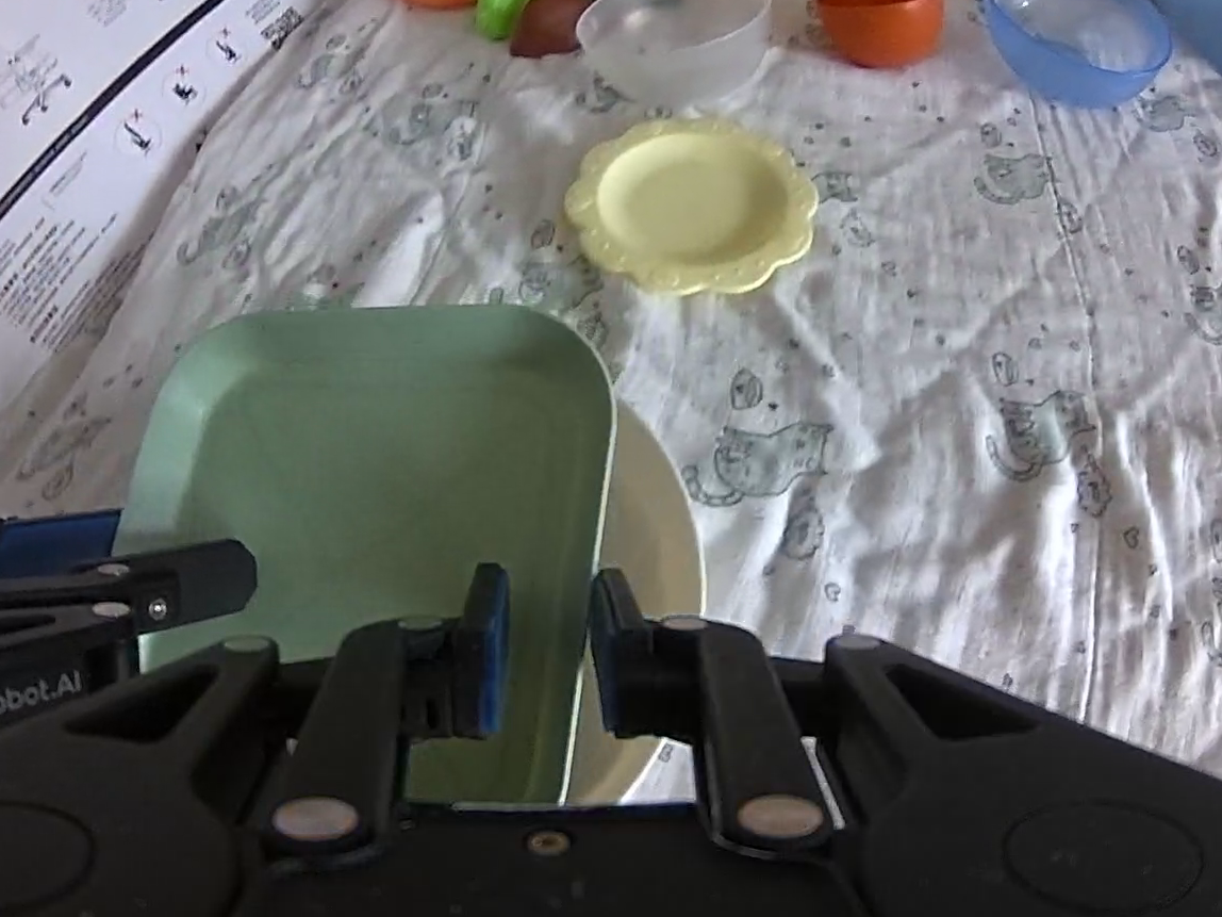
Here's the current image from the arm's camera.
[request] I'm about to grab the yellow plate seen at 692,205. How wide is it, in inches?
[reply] 4.0 in.
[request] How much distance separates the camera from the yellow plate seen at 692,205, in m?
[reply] 0.309 m.
